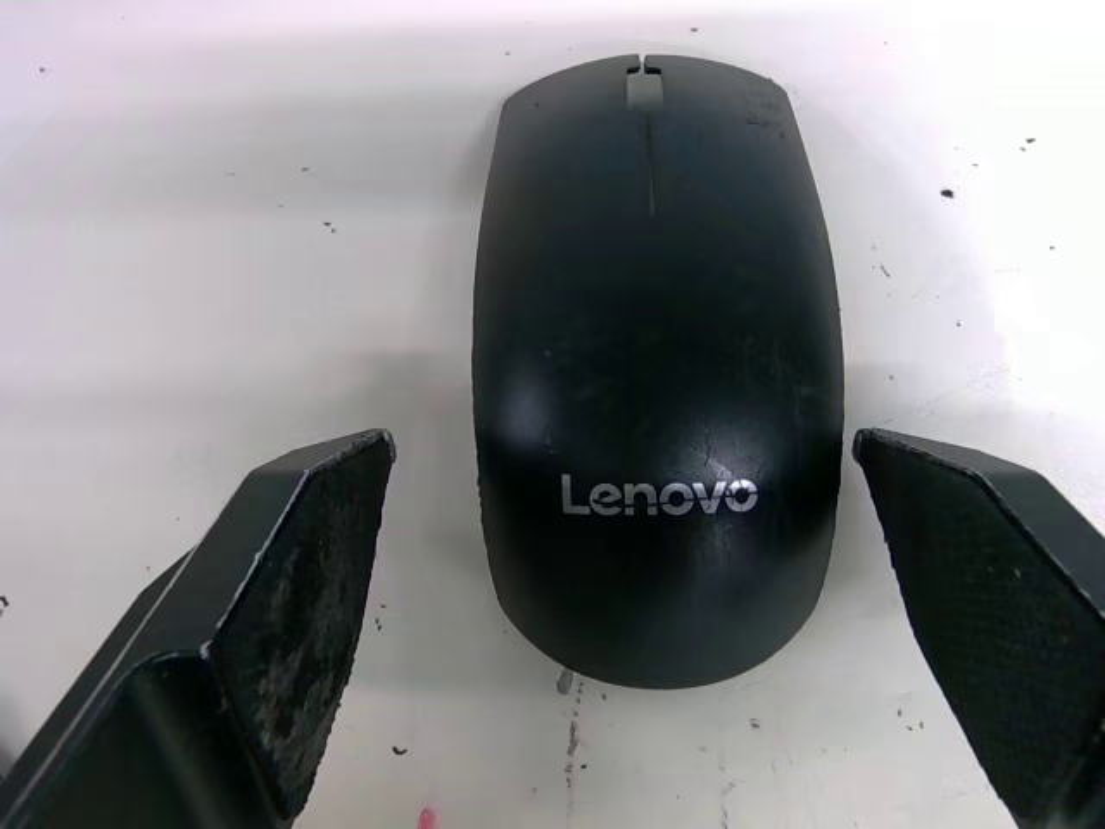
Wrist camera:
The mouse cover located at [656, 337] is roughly 0.05 meters across.
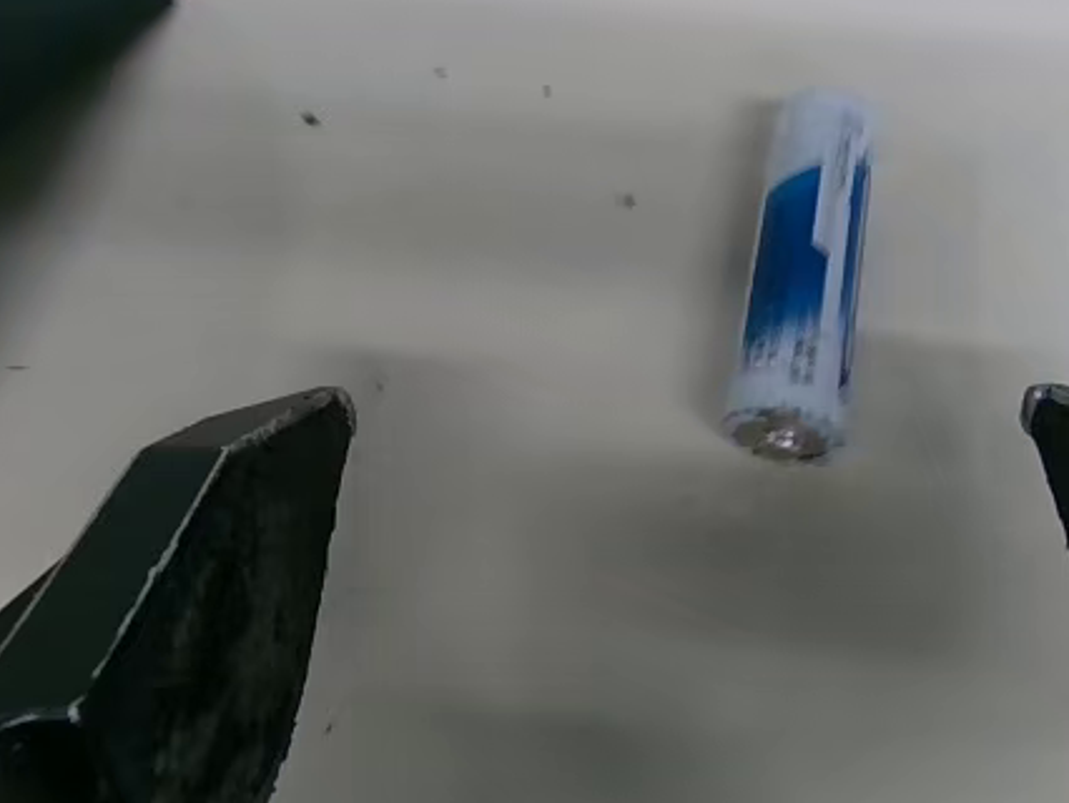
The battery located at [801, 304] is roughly 0.01 meters across.
